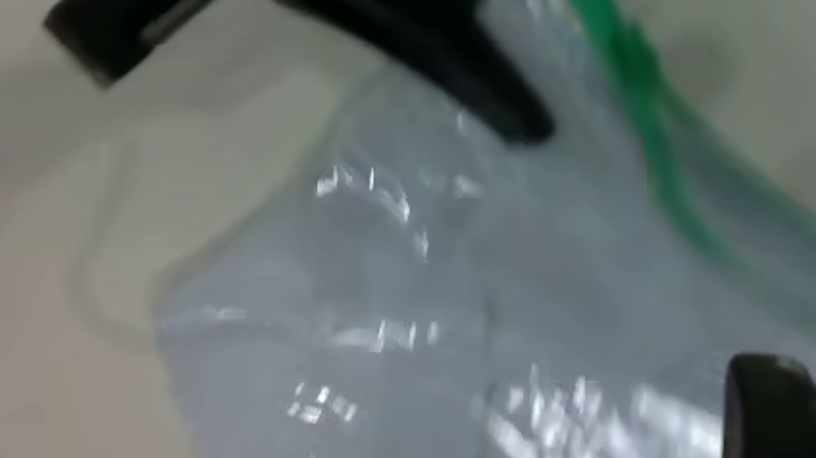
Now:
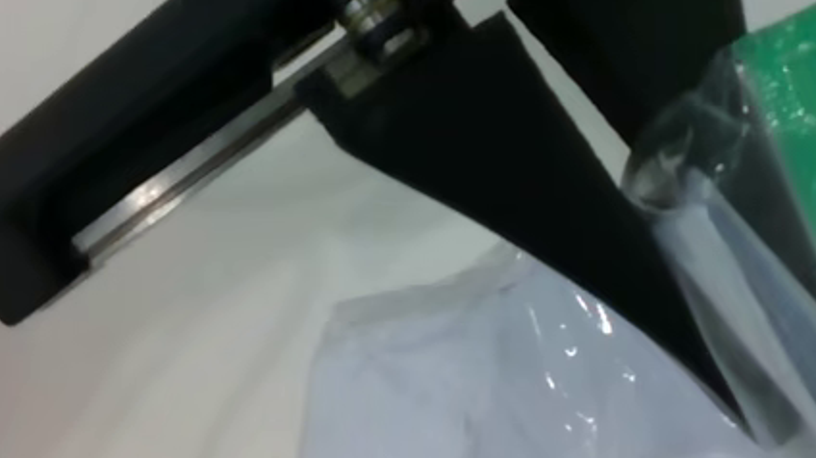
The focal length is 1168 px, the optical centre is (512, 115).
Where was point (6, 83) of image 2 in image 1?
out of view
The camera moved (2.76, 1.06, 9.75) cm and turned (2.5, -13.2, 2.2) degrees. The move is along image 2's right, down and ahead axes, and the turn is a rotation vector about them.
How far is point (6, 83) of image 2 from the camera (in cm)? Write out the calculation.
Same point in image 1: out of view, so can't triangulate
Depth ≈ 44.5 cm
